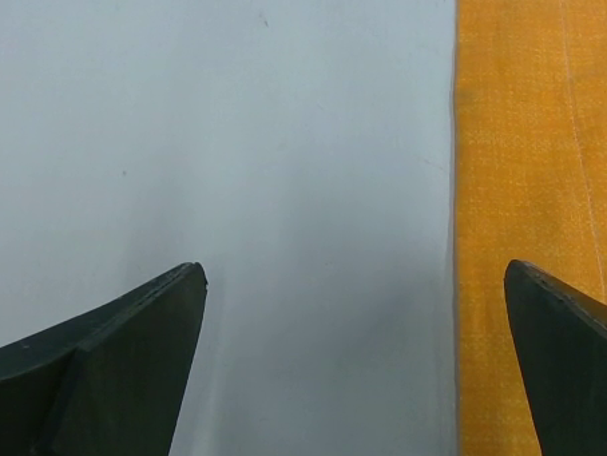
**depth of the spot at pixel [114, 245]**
0.197 m

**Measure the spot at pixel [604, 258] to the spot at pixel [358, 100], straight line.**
0.109 m

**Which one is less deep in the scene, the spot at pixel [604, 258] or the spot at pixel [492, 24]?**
the spot at pixel [604, 258]

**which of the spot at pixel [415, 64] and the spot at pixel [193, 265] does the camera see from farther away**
the spot at pixel [415, 64]

